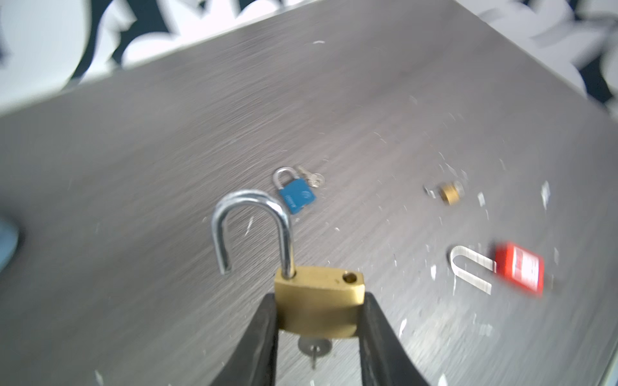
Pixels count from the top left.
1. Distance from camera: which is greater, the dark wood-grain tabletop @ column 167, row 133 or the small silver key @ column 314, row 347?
The more distant is the dark wood-grain tabletop.
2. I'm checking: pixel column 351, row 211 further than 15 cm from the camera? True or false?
true
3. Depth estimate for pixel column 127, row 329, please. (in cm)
About 22 cm.
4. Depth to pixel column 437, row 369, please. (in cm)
It's roughly 24 cm from the lens.
